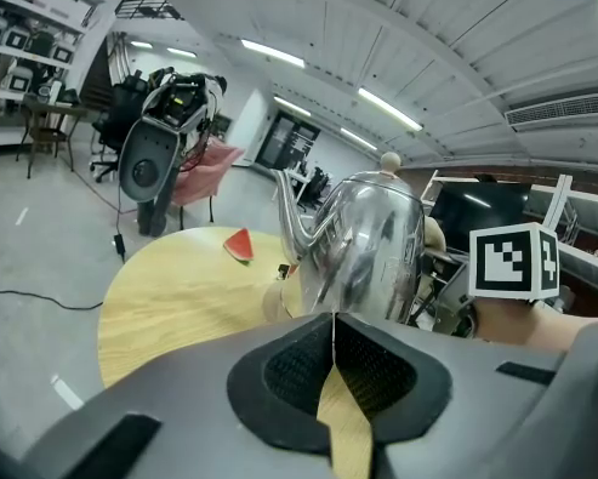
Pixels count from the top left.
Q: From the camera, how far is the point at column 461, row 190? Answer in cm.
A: 141
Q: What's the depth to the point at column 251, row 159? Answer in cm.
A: 568
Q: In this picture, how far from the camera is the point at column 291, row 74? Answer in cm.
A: 338
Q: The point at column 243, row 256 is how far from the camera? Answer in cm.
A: 40
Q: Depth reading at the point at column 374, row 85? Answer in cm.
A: 239
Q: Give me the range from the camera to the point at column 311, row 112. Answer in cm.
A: 456
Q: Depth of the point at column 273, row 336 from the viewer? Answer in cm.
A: 8
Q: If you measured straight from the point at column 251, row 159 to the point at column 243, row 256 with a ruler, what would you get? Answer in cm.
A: 607
